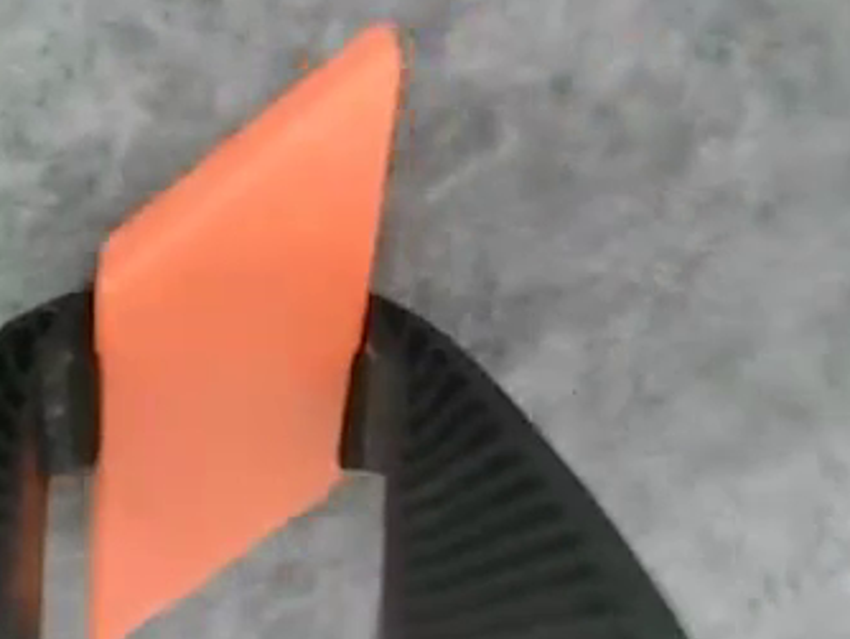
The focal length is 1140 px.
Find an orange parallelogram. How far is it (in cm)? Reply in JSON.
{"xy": [232, 288], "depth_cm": 11.5}
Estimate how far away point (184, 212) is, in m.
0.11
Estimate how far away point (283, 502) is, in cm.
12.9
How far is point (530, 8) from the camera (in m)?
0.12
